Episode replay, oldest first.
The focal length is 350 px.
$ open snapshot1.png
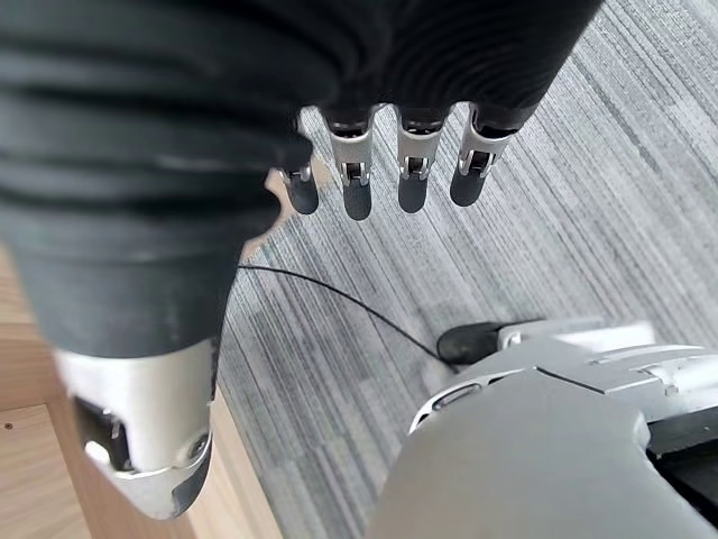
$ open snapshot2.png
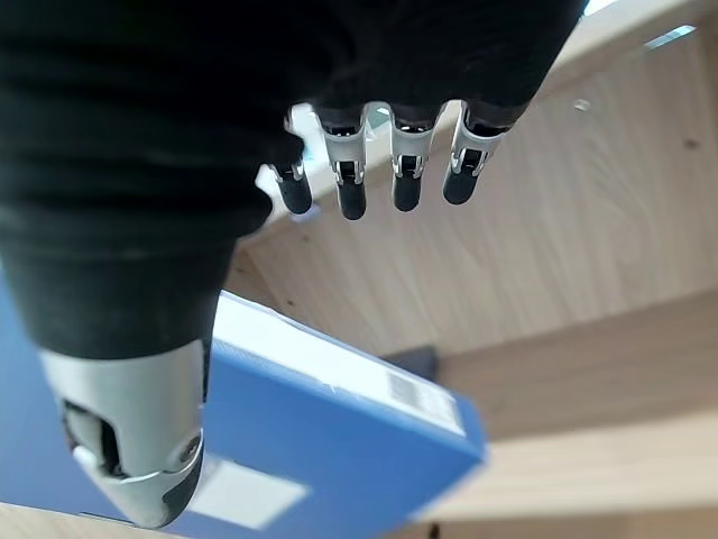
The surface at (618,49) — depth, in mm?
194 millimetres.
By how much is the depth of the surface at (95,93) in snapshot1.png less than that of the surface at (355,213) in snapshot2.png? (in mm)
151 millimetres.
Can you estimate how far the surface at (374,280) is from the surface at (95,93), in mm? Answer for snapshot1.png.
546 millimetres.
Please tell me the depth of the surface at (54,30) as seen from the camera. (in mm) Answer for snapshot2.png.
38 millimetres.
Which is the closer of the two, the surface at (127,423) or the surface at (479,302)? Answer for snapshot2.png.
The surface at (127,423).
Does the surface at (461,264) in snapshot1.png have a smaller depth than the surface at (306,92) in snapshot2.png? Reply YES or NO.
NO.
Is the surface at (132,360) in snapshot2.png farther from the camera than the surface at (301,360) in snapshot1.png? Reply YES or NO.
NO.
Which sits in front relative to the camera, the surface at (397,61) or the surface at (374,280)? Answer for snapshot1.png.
The surface at (397,61).
